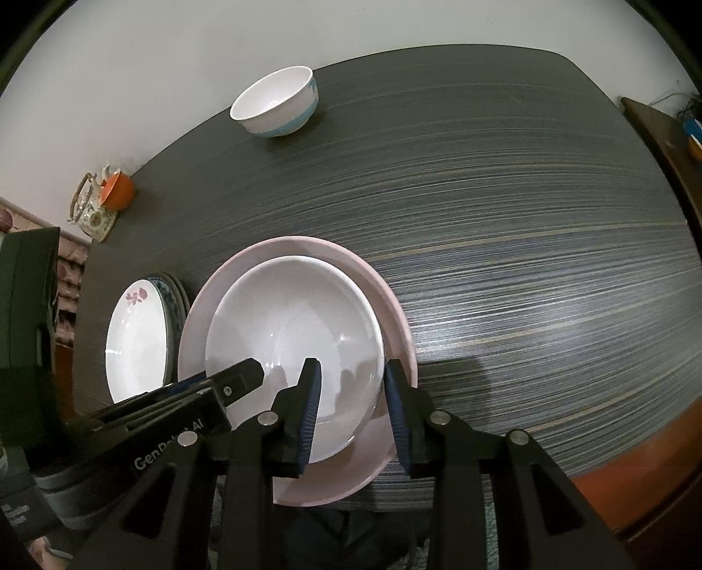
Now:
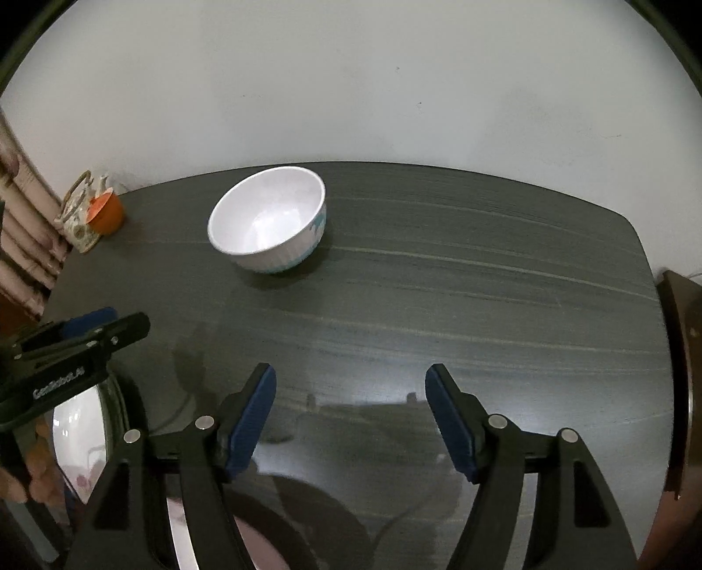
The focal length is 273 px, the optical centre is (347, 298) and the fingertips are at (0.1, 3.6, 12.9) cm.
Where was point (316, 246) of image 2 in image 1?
[315, 108]
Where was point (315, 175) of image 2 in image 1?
[300, 66]
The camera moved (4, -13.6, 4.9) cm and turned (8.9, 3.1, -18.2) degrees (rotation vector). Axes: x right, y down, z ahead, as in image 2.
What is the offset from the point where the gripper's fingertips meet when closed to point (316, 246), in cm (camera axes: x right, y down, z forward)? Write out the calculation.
Same point in image 1: (315, 108)
Lens distortion: too large to triangulate
Depth ≈ 22.5 cm
Right of the camera = (x - centre x) * depth / focal length = (316 - 347) * 22.5 / 273 = -2.6 cm
Down from the camera = (y - centre y) * depth / focal length = (246 - 298) * 22.5 / 273 = -4.3 cm
From the fingertips = (right, down, depth) - fingertips = (-2.6, -4.3, 22.5) - (0.1, 3.6, 12.9) = (-2.7, -7.9, 9.6) cm
Would closing now pinch that exact spot? no
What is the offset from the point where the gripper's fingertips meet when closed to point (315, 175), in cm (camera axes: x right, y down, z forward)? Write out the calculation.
Same point in image 1: (300, 66)
Lens distortion: too large to triangulate
Depth ≈ 22.0 cm
Right of the camera ≈ -2.8 cm
Down from the camera ≈ -10.8 cm
From the fingertips = (right, down, depth) - fingertips = (-2.8, -10.8, 22.0) - (0.1, 3.6, 12.9) = (-2.9, -14.4, 9.1) cm
Would closing now pinch that exact spot? no
